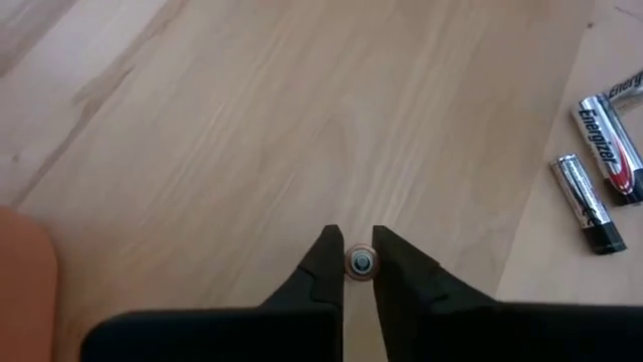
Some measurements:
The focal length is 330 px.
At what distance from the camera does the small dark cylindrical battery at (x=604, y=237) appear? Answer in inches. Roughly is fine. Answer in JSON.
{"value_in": 5}
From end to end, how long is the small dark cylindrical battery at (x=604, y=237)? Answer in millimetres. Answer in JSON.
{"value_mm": 42}
